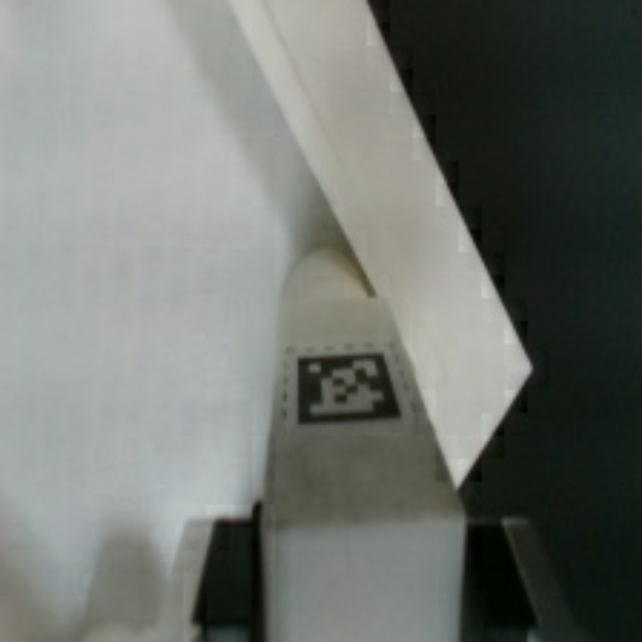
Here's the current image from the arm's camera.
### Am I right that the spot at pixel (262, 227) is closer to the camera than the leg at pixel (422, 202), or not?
nope

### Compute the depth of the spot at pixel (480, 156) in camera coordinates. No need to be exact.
160 millimeters

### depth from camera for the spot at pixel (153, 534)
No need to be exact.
172 millimeters

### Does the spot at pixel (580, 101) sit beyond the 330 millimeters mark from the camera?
nope

